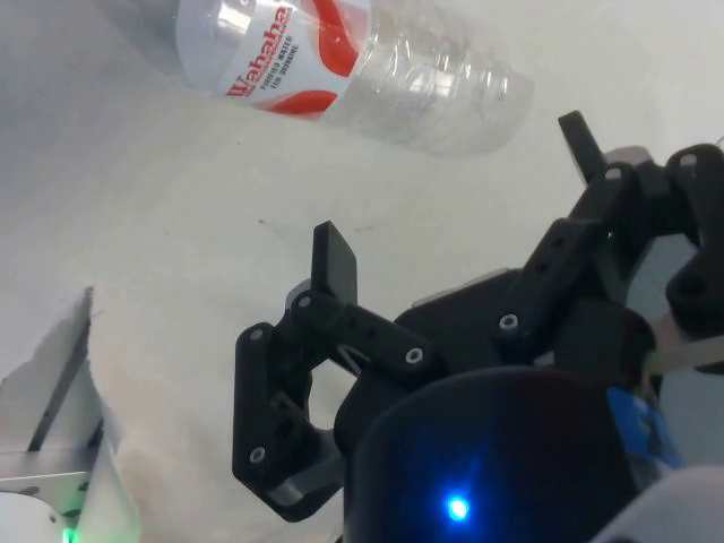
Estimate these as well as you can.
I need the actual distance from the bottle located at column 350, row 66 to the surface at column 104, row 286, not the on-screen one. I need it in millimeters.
Just about 205 mm.

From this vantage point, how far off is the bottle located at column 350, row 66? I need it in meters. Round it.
0.27 m.

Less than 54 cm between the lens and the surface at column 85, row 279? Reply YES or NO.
YES

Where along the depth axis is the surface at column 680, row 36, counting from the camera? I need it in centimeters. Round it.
About 43 cm from the camera.

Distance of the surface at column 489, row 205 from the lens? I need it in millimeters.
Estimated at 480 mm.

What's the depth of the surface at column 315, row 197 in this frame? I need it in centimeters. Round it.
I'd estimate 40 cm.

